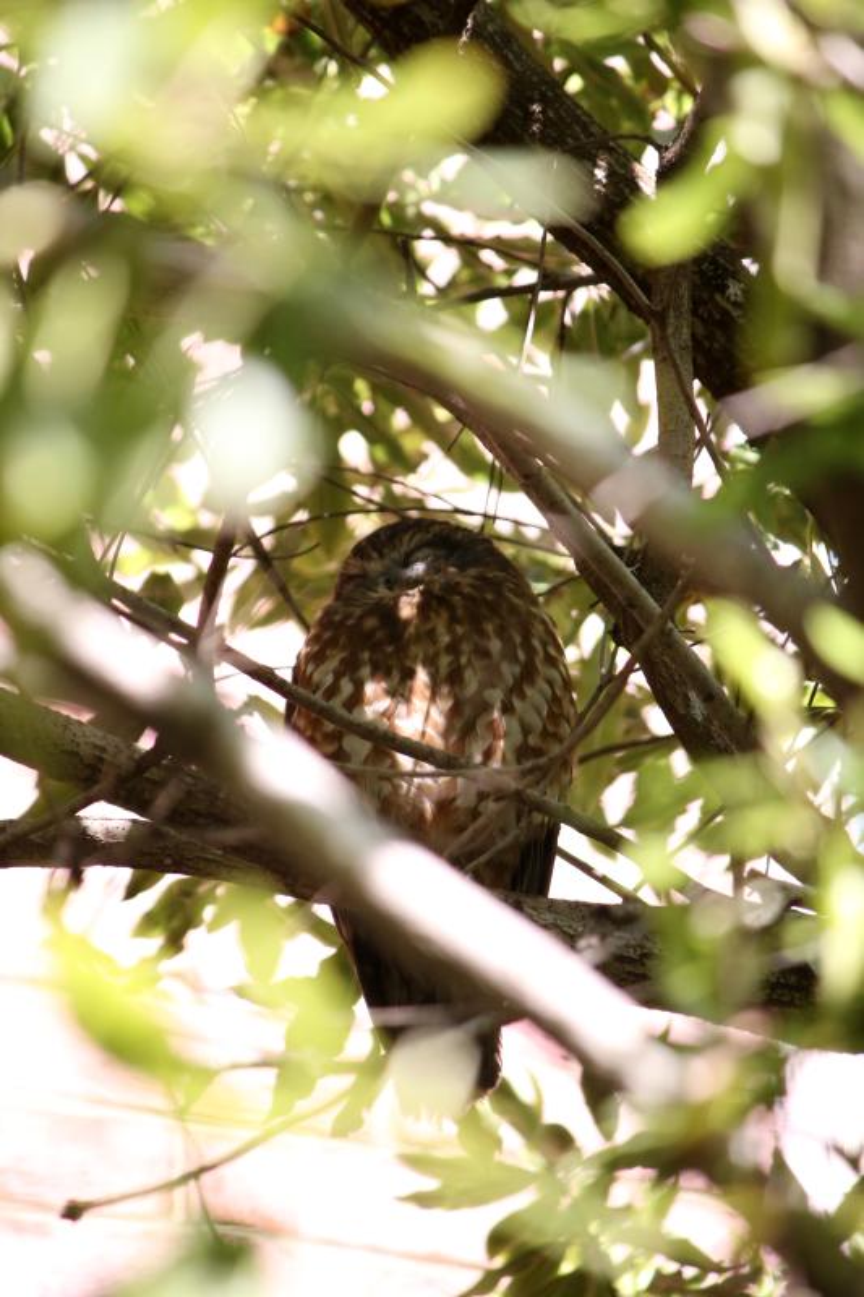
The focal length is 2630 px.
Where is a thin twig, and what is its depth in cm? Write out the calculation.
Position in the image: (203, 1168)
Endpoints: (64, 1219), (349, 1090)
Size in the image = √((349 - 64)² + (1219 - 1090)²) = 313 px
Real size ≈ 13.7 cm
Distance from the camera = focal length × real size / size in the image = 2630 × 13.7 / 313 = 115.1 cm
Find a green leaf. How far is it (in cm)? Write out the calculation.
Position in the image: (119, 1007)
Endpoints: (55, 933), (180, 1080)
Size in the image = √((180 - 55)² + (1080 - 933)²) = 193 px
Real size ≈ 6.6 cm
Distance from the camera = focal length × real size / size in the image = 2630 × 6.6 / 193 = 89.9 cm
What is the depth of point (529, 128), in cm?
155.3
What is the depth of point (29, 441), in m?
0.900
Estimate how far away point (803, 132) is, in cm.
98.7
